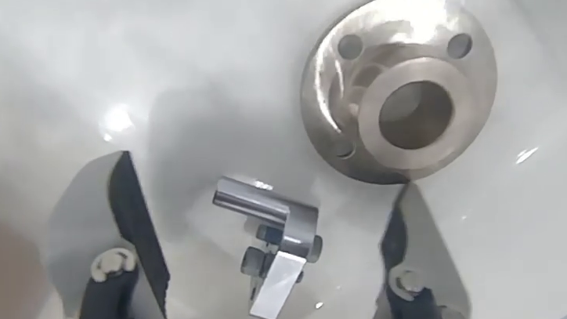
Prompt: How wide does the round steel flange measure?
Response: 0.058 metres

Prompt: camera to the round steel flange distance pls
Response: 0.107 metres

